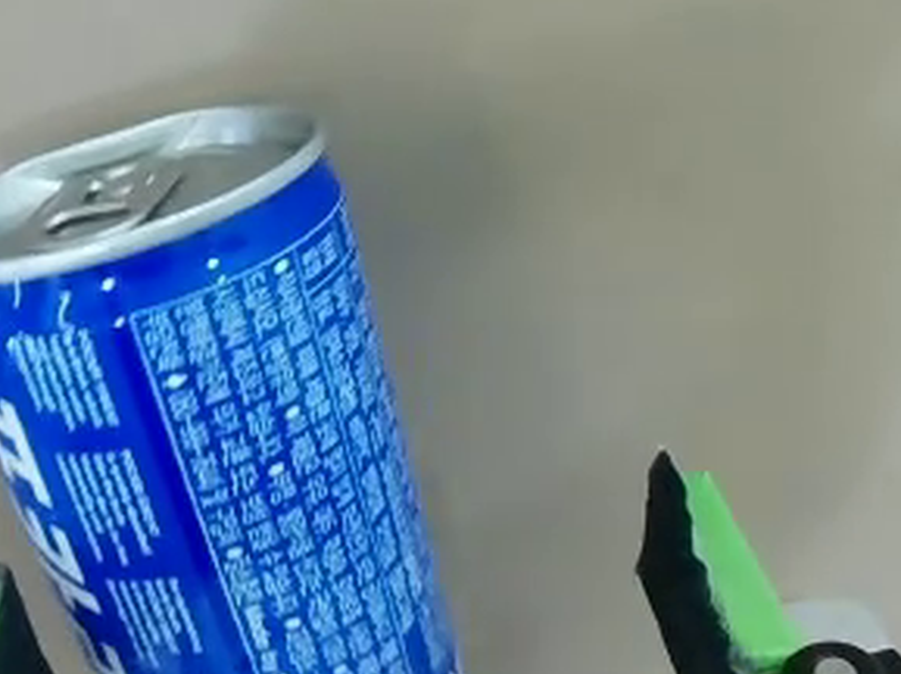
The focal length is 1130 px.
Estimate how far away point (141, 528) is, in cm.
12.1
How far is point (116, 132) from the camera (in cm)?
15.6
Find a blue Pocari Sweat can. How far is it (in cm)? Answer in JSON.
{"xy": [148, 285], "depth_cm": 11.4}
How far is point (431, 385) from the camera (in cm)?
17.1
